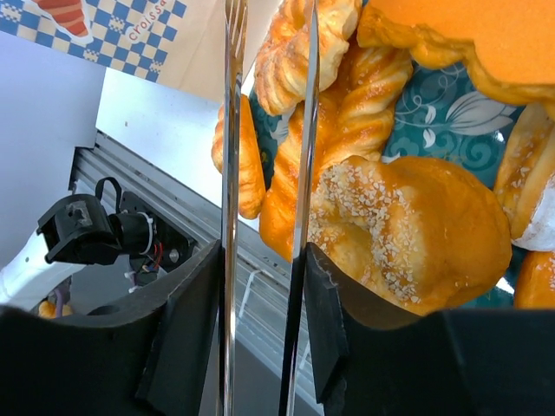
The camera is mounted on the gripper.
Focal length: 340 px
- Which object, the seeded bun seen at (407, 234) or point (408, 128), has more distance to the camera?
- Point (408, 128).
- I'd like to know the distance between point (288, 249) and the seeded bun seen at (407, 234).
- 13.7 centimeters.
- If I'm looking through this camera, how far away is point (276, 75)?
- 27.5 centimeters.
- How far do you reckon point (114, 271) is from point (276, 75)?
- 51.0 centimeters.
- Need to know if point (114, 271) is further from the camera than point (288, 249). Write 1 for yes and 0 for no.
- 1
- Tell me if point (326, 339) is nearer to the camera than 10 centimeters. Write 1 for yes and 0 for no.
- 1
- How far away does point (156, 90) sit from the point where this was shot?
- 52.9 centimeters.
